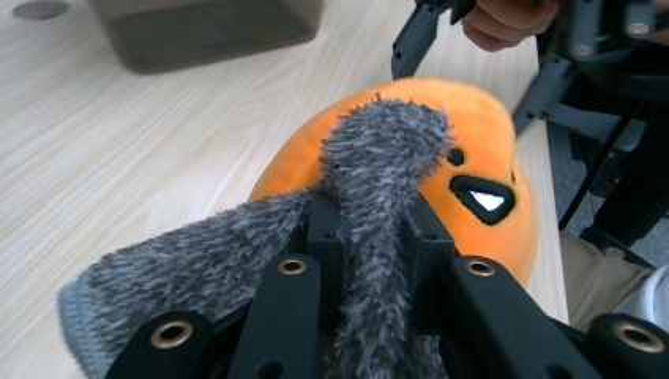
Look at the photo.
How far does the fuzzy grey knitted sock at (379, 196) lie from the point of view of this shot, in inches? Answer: around 3.5 in
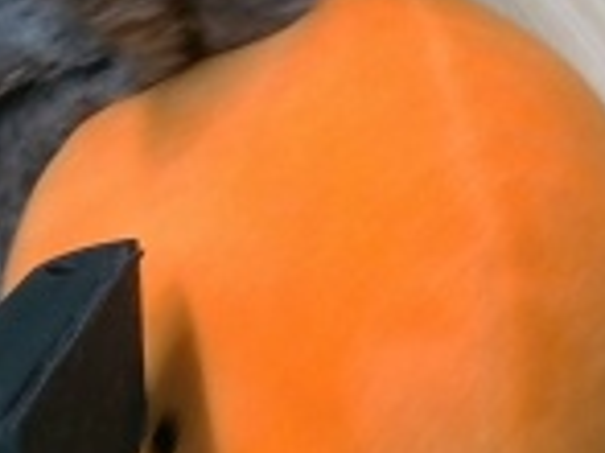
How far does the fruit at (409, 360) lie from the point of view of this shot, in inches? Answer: around 4.2 in
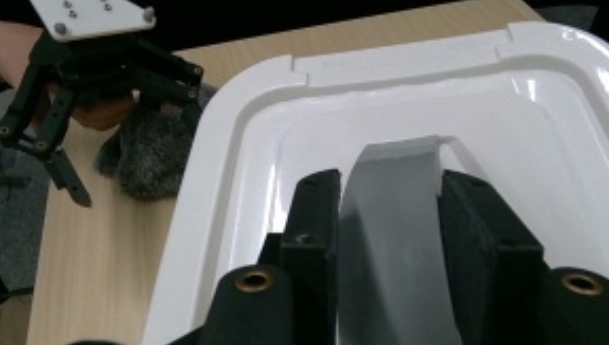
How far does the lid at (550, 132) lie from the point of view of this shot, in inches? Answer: around 6.6 in
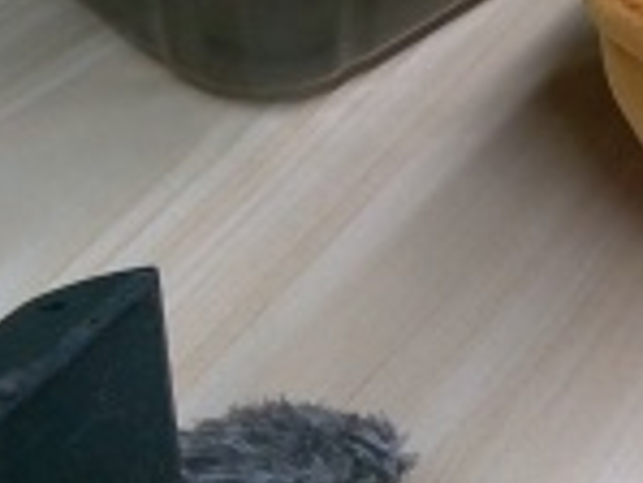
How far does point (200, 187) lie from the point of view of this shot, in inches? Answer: around 8.1 in
